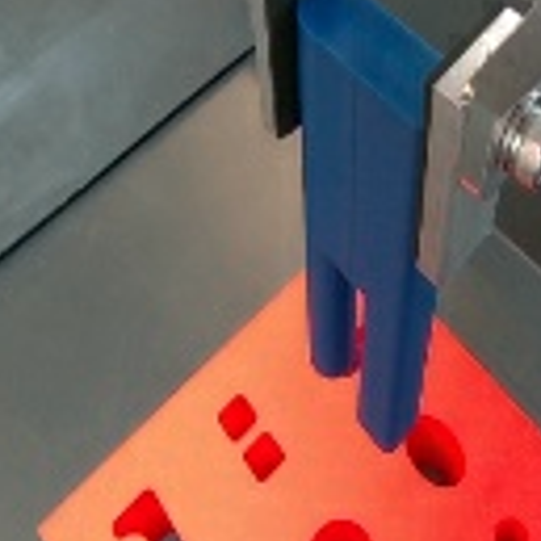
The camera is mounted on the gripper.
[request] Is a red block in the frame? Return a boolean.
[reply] True
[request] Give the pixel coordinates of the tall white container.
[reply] The camera can't see the tall white container from here.
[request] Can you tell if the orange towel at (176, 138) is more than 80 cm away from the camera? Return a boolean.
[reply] There isn't an orange towel in this view.
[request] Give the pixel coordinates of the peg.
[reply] (358, 232)
